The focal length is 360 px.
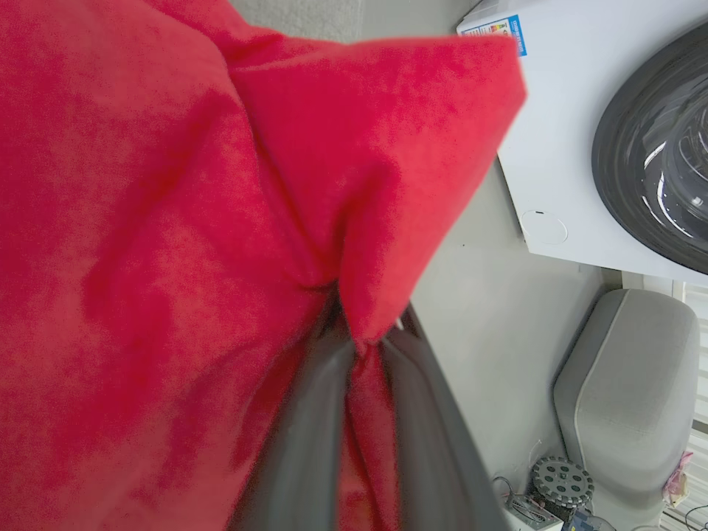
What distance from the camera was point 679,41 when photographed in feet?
1.59

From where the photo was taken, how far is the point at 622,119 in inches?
22.58

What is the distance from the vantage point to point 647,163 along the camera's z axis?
560 mm

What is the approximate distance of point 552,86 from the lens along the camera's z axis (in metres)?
0.64

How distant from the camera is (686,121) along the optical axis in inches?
21.09

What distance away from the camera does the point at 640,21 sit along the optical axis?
0.51m

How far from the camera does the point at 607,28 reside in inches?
21.17

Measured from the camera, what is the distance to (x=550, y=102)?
64.4 centimetres

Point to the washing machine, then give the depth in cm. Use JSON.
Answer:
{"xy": [703, 147], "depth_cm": 53.4}

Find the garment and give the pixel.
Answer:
(111, 220)

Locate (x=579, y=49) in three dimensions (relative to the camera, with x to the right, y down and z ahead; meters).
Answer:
(0.375, -0.360, 0.579)

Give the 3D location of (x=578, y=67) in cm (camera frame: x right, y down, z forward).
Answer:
(38.5, -34.0, 59.7)

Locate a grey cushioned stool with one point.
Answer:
(629, 383)
